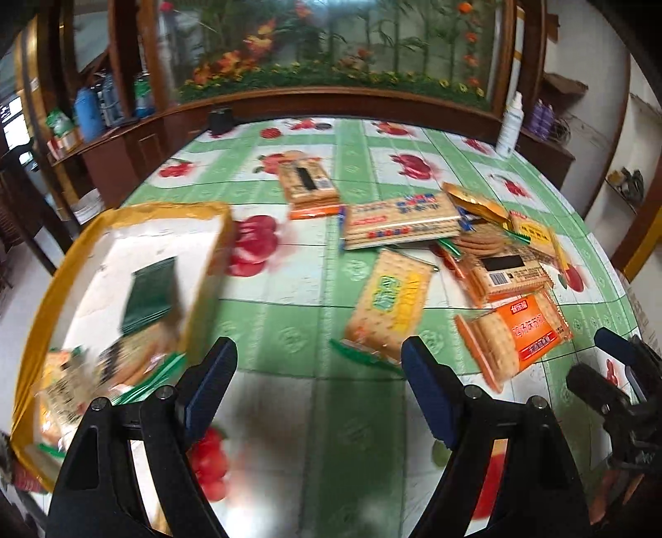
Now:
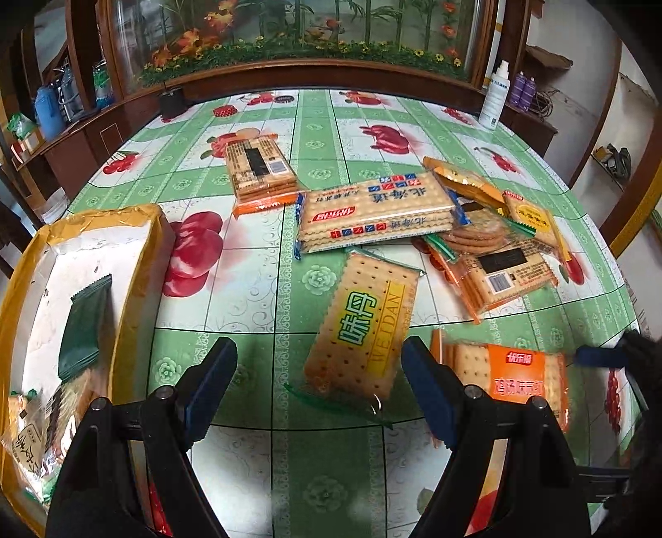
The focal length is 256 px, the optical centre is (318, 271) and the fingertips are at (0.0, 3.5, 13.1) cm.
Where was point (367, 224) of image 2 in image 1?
[395, 228]
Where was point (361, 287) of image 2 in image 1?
[389, 273]
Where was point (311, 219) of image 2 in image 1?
[352, 224]
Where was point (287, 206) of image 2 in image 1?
[331, 216]
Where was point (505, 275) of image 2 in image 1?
[504, 274]
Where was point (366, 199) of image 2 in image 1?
[395, 211]
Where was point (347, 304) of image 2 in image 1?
[379, 283]
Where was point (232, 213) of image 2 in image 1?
[286, 218]
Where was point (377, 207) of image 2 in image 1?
[403, 216]
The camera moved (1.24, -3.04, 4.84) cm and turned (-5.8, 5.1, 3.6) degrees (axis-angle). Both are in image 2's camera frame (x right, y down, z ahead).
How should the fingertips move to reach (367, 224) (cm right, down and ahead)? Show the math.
In image 1: (395, 228)
Lens distortion: small
Corrected for the turn = (395, 228) rotated by (5.8, -5.1, -3.6) degrees = (369, 198)
Parallax in y = 198 - 224 = -26 px
Pixels from centre = 198 - 271 = -73 px
Depth = (focal length * move down - pixels from centre * move ahead) / parallax = (256 * (-3.04) - (-73) * 4.84) / (-26) = (-778.24 - (-353.32)) / (-26) = -424.92 / (-26) = 16.3 cm
Right of the camera = (x - centre x) * depth / focal length = (367 - 318) * 16.3 / 256 = 3.1 cm
Down from the camera = (y - centre y) * depth / focal length = (224 - 271) * 16.3 / 256 = -3.0 cm
Offset = (right, down, depth) - fingertips = (3.1, -3.0, 16.3) - (0.0, 3.5, 13.1) = (3.1, -6.5, 3.2) cm
Between the fingers? no
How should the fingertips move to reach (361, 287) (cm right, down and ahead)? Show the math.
In image 1: (389, 273)
Lens distortion: small
Corrected for the turn = (389, 273) rotated by (5.8, -5.1, -3.6) degrees = (364, 244)
Parallax in y = 244 - 287 = -43 px
Pixels from centre = 244 - 271 = -27 px
Depth = (focal length * move down - pixels from centre * move ahead) / parallax = (256 * (-3.04) - (-27) * 4.84) / (-43) = (-778.24 - (-130.68)) / (-43) = -647.56 / (-43) = 15.1 cm
Right of the camera = (x - centre x) * depth / focal length = (361 - 318) * 15.1 / 256 = 2.5 cm
Down from the camera = (y - centre y) * depth / focal length = (287 - 271) * 15.1 / 256 = 0.9 cm
Offset = (right, down, depth) - fingertips = (2.5, 0.9, 15.1) - (0.0, 3.5, 13.1) = (2.5, -2.6, 2.0) cm
Between the fingers? no
